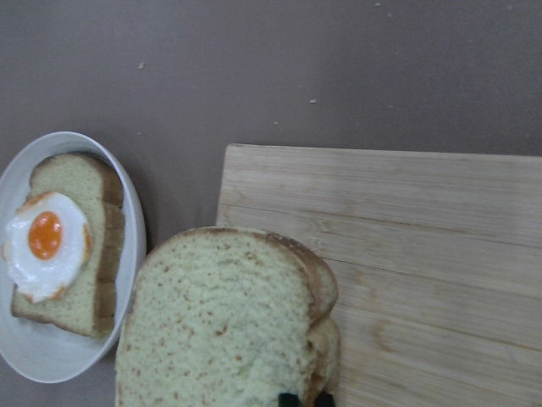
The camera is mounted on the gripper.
Query: How much more distant from the viewpoint is the spot at column 104, row 241 than the spot at column 426, row 68? [cm] Return JSON.
Result: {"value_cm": 7.8}
Query: How much more distant from the viewpoint is the spot at column 14, row 330 than the spot at column 213, row 176? [cm] Return JSON.
Result: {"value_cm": 6.0}
Query: What's the range from the camera to the spot at column 136, row 119? [cm] Return JSON.
Result: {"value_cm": 32.9}
